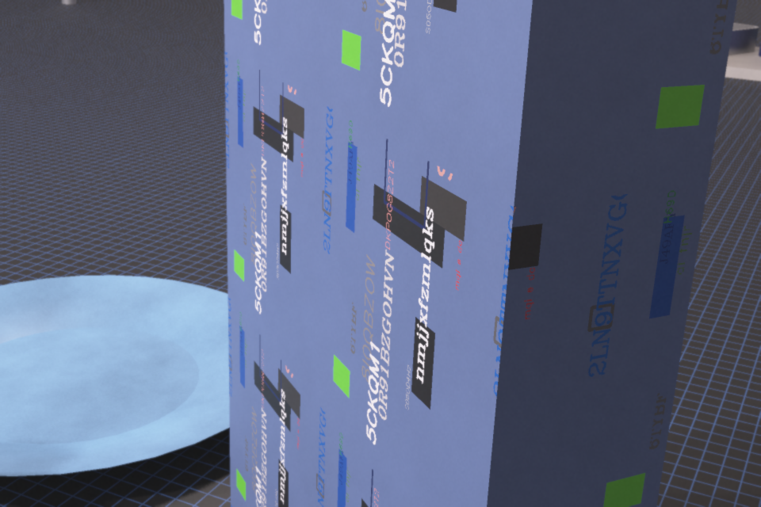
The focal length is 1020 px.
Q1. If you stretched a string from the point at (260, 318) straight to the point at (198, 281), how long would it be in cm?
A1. 34.0 cm

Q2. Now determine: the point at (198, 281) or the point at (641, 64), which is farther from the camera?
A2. the point at (198, 281)

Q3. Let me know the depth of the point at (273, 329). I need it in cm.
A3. 36.9 cm

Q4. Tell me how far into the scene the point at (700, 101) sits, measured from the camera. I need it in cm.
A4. 22.7 cm

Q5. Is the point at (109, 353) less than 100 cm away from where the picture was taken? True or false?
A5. true

